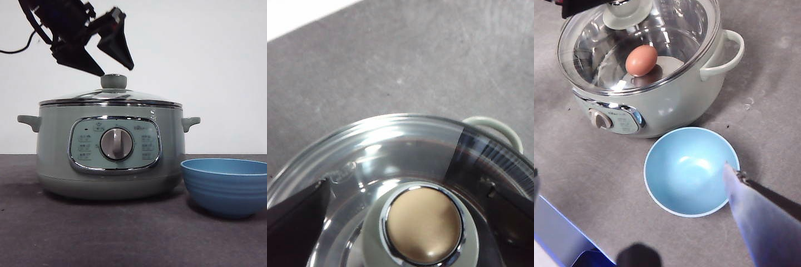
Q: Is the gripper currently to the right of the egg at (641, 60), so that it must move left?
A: No.
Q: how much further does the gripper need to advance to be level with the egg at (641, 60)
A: 31.3 centimetres.
